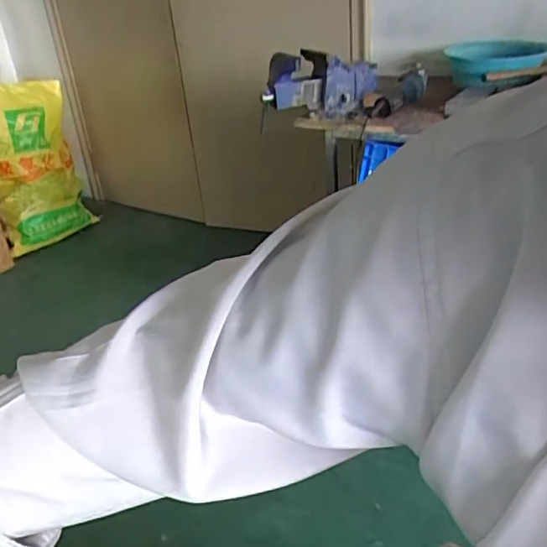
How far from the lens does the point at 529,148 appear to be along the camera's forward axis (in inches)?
7.62

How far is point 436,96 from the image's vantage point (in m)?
1.284

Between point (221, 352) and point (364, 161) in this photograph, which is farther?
point (364, 161)

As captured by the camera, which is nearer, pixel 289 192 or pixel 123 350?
pixel 123 350

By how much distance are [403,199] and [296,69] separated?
1.035 m

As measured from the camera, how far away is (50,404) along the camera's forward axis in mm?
332

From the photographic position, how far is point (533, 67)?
1.228 m

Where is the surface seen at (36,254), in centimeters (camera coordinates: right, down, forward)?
(-93.1, -7.4, 218.9)

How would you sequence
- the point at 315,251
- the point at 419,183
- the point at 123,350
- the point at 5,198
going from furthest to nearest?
the point at 5,198 > the point at 123,350 > the point at 315,251 > the point at 419,183

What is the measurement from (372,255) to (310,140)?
3.645 ft

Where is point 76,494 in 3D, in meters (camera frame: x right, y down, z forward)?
(-0.125, 0.141, 0.355)

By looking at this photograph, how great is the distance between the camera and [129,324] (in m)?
0.339

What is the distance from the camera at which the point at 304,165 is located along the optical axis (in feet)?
4.526

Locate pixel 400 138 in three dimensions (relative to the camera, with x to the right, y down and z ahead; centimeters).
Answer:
(27.9, -29.8, 122.4)

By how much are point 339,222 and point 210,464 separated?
162 millimetres

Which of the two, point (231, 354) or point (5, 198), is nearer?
point (231, 354)

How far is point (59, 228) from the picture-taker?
239.1 cm

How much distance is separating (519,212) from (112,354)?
0.240 m

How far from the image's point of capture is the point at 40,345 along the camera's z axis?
1.962 metres

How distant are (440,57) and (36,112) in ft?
6.120

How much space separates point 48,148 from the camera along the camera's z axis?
241.1 centimetres

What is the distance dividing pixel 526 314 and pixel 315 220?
0.417ft

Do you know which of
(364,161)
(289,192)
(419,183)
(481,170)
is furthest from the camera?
(289,192)
